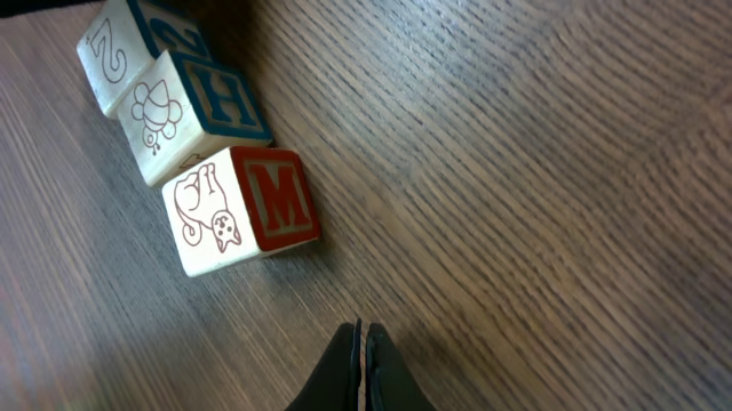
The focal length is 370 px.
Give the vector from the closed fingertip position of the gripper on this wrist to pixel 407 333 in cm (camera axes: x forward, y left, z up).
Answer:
(1.4, -1.3, -0.3)

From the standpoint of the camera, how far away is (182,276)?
0.503 feet

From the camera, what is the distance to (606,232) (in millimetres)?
85

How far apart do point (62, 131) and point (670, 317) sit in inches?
10.00

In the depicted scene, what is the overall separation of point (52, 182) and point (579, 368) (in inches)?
9.82

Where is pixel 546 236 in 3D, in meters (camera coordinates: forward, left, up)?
(0.091, -0.045, -0.008)

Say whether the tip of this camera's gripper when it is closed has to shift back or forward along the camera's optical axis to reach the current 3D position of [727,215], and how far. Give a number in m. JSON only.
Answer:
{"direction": "back", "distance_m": 0.019}

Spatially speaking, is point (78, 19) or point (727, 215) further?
point (78, 19)

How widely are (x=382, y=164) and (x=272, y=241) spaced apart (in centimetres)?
3.8

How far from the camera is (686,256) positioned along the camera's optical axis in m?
0.08

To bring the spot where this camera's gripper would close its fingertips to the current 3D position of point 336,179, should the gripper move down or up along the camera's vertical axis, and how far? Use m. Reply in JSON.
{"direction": "up", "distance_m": 0.042}

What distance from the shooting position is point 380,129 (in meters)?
0.11

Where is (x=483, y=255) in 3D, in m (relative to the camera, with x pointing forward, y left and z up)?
(0.098, -0.032, -0.013)

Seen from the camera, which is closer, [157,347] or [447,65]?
[447,65]

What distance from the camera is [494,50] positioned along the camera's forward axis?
0.305ft

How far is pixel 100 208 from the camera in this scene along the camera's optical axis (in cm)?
17.7

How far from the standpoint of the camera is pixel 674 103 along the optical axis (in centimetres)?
7.8

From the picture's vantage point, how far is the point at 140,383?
0.17 metres

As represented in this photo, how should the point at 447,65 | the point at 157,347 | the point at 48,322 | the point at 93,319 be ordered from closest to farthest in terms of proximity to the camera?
the point at 447,65, the point at 157,347, the point at 93,319, the point at 48,322

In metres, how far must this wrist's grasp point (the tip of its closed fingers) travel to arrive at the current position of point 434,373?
0.03

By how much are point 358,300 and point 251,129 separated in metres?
0.06

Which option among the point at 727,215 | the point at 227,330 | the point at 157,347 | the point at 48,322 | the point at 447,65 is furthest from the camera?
the point at 48,322

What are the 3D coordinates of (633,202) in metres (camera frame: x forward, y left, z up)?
(0.082, -0.061, 0.000)

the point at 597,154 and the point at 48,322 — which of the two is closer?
the point at 597,154

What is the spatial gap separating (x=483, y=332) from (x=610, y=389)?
3.0cm

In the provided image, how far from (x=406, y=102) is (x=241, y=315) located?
0.10 metres

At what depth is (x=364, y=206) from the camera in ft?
0.37
